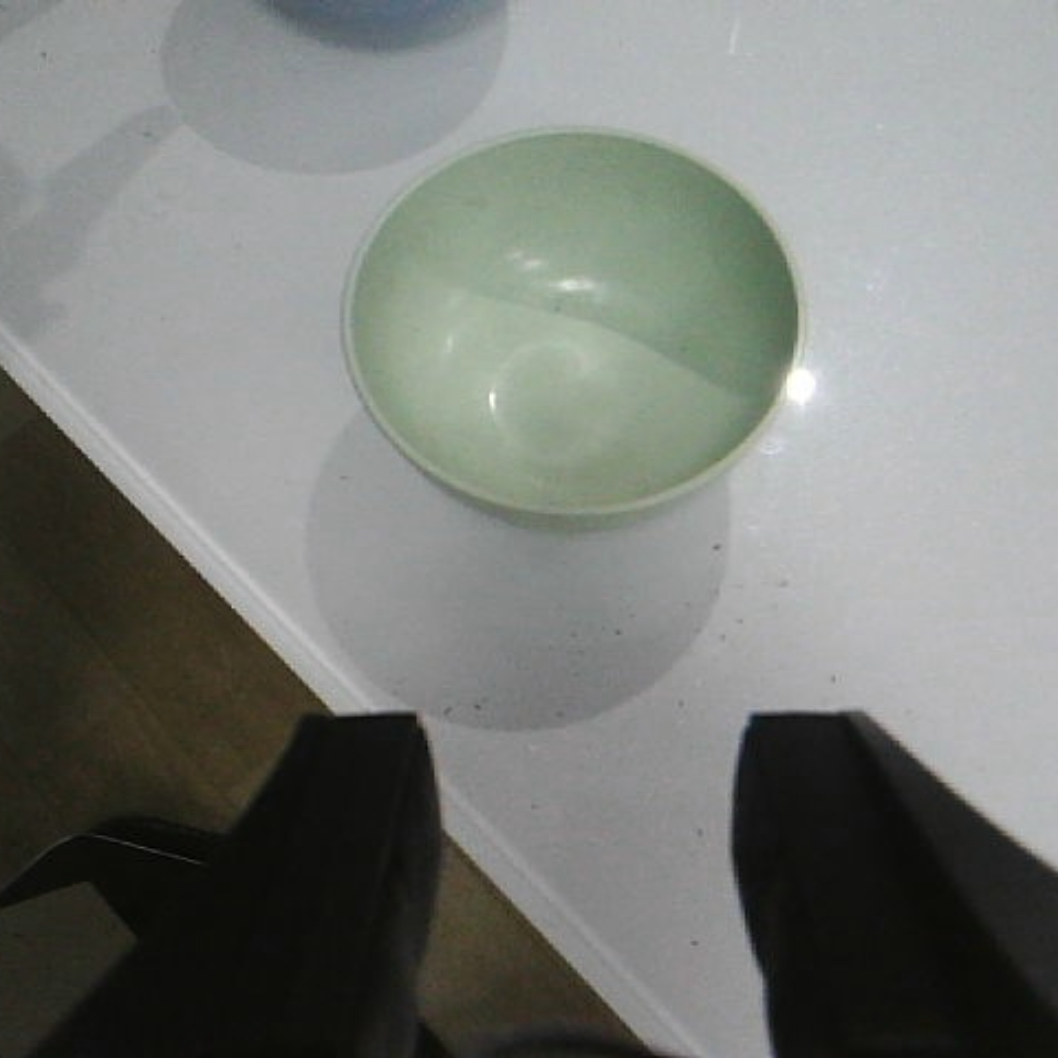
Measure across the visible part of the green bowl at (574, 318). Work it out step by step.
Physical span ~ 12.8 cm
Edge pixels: (347, 324), (799, 324)
Span in pixels = 799 - 347 = 452 px
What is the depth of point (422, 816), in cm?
10.5
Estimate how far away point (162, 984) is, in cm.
7.6
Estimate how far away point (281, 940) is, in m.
0.08
